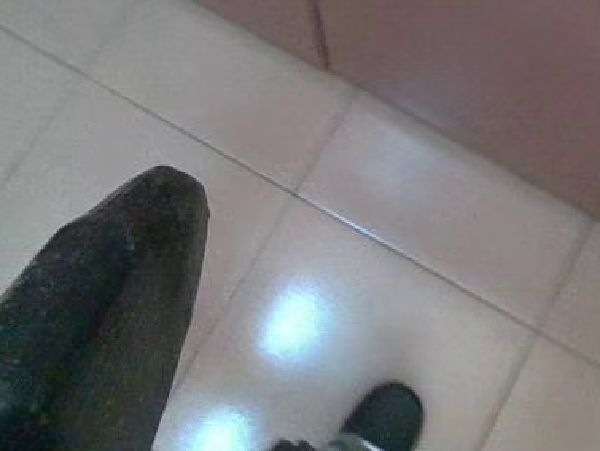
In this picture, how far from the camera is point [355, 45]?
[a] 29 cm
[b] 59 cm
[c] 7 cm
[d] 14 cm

b

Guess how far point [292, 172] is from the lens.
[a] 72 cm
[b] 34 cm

a

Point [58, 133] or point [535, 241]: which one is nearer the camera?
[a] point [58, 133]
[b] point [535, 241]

b

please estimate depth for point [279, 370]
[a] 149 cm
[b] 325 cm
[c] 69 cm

c

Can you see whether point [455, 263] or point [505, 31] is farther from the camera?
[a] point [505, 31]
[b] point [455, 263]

b

